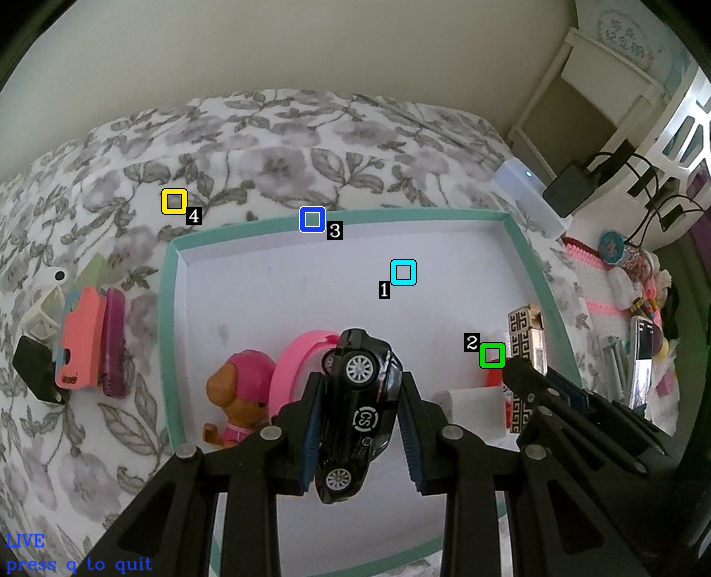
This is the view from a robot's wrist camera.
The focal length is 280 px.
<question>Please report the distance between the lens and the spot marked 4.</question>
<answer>20.8 centimeters.</answer>
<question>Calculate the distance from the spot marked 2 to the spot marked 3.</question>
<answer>16.3 centimeters.</answer>
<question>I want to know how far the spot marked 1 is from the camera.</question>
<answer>21.1 centimeters.</answer>
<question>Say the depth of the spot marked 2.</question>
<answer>18.7 centimeters.</answer>
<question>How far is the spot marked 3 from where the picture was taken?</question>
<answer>18.8 centimeters.</answer>
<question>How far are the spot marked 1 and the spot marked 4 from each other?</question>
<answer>21.1 centimeters.</answer>
